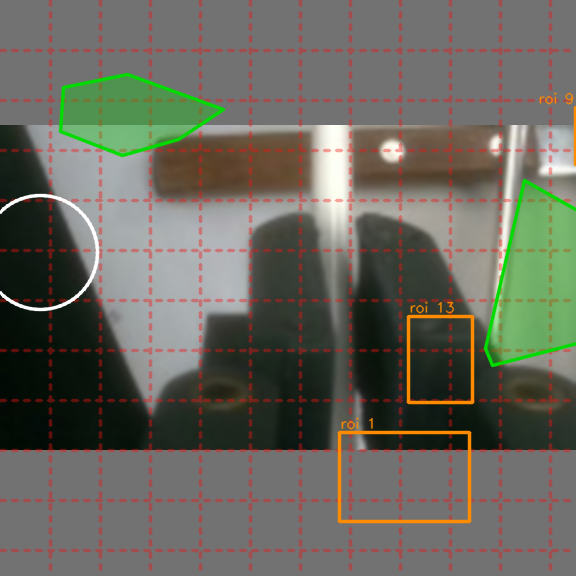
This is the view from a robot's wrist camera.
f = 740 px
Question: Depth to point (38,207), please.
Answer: About 26.8 centimetres.

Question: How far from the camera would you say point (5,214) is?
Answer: About 26.7 centimetres.

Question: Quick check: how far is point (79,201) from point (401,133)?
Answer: About 8.8 centimetres.

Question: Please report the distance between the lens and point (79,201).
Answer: About 19.7 centimetres.

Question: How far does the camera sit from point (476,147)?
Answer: About 18.4 centimetres.

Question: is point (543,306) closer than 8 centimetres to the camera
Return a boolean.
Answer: False

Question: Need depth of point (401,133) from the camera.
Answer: About 18.6 centimetres.

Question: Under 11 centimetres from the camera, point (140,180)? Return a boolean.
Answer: False

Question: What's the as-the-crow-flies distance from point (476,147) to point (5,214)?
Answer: About 17.3 centimetres.

